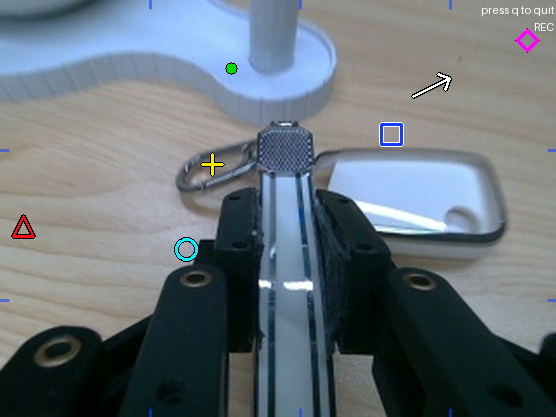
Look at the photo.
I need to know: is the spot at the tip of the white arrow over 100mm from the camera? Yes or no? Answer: Yes
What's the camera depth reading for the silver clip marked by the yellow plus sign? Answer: About 155mm
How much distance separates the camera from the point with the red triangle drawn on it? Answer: About 136mm
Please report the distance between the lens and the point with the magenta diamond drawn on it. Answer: About 203mm
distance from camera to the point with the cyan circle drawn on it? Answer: About 135mm
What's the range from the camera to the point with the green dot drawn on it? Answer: About 165mm
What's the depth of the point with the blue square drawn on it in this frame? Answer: About 166mm
